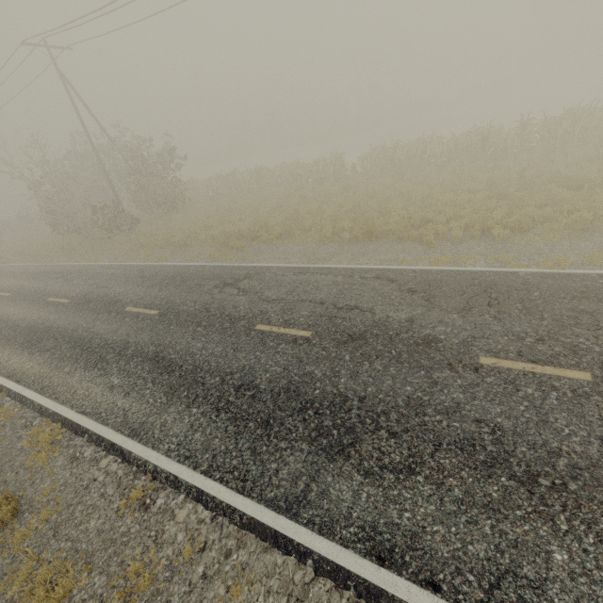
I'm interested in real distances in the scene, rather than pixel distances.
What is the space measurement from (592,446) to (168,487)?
6.24 meters

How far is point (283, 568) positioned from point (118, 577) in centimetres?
232

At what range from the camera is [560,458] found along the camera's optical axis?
12.8 feet

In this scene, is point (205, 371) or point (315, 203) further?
point (315, 203)

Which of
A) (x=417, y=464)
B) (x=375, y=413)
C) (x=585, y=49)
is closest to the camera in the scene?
(x=417, y=464)

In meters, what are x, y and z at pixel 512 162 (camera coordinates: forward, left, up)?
(15.44, -10.78, 7.12)

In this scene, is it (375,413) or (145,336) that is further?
(145,336)

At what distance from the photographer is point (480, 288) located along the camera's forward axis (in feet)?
23.9

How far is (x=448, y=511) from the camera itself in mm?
3746

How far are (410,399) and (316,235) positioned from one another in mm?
9741

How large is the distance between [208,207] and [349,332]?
1922 cm

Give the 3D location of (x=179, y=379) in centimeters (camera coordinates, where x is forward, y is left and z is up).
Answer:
(697, 282, -180)

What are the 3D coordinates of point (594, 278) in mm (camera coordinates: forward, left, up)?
(6746, -6546, 516)

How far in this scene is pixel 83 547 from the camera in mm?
4578

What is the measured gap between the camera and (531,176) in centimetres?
1344

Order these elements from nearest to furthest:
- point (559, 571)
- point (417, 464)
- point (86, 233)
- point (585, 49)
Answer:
point (559, 571), point (417, 464), point (86, 233), point (585, 49)

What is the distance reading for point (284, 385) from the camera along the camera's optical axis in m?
6.04

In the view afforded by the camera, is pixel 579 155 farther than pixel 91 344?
Yes

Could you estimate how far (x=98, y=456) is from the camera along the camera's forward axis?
19.5 ft

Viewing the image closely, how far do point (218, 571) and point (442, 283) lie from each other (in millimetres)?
7352

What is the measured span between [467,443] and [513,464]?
557 millimetres

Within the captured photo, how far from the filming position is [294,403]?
18.5 ft

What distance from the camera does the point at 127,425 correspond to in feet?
20.4
